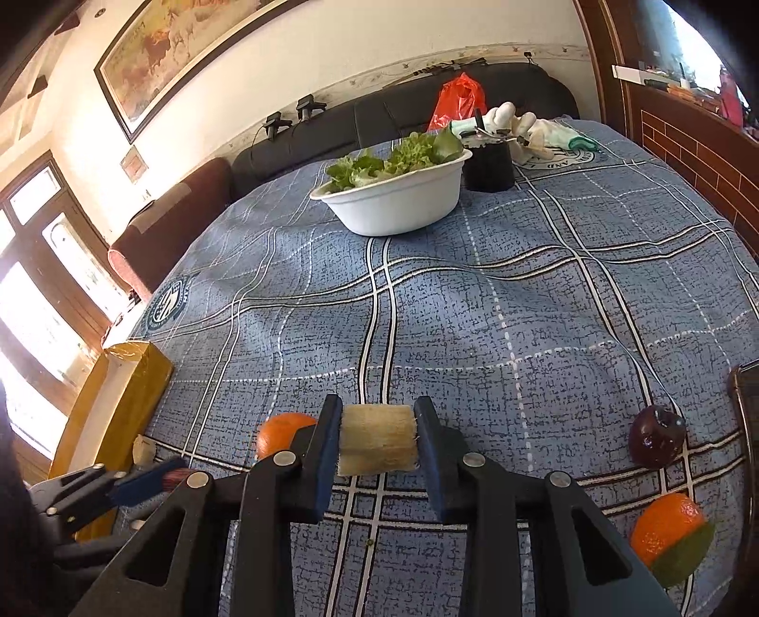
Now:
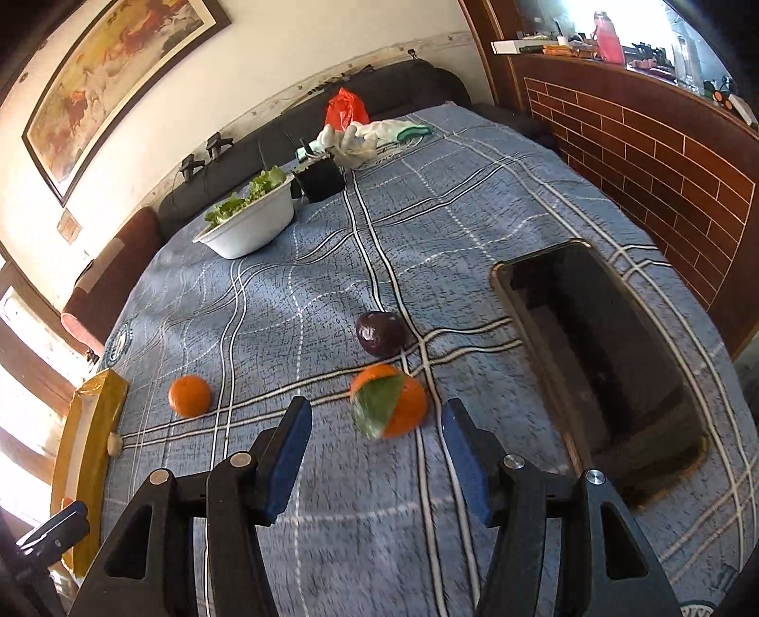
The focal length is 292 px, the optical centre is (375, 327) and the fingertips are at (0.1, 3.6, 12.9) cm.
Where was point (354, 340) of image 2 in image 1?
[604, 430]
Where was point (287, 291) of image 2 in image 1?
[494, 321]
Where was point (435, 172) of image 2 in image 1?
[640, 209]
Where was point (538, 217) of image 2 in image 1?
[749, 313]
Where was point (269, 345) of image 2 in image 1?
[466, 407]
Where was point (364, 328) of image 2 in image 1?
[651, 429]
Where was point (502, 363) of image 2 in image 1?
[732, 486]
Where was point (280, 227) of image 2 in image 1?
[442, 211]
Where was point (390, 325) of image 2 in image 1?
[679, 432]
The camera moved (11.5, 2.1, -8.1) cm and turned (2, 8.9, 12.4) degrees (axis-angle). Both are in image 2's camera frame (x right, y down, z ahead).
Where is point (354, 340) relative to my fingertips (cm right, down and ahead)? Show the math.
Match in image 1: (604, 430)
Lens distortion: too large to triangulate
Depth by eye ~ 19.6 cm
Right of the camera = (x - centre x) * depth / focal length = (354 - 375) * 19.6 / 292 = -1.4 cm
Down from the camera = (y - centre y) * depth / focal length = (340 - 327) * 19.6 / 292 = 0.9 cm
From the fingertips = (right, down, depth) - fingertips = (-1.4, 0.9, 19.6) - (0.1, 3.6, 12.9) = (-1.5, -2.7, 6.7) cm
Between the fingers? no
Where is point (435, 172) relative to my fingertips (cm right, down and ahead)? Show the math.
Match in image 1: (640, 209)
Lens distortion: too large to triangulate
Depth by eye ~ 27.8 cm
Right of the camera ~ 6.5 cm
Down from the camera ~ -16.7 cm
From the fingertips = (right, down, depth) - fingertips = (6.5, -16.7, 27.8) - (0.1, 3.6, 12.9) = (6.4, -20.3, 14.9) cm
Between the fingers? no
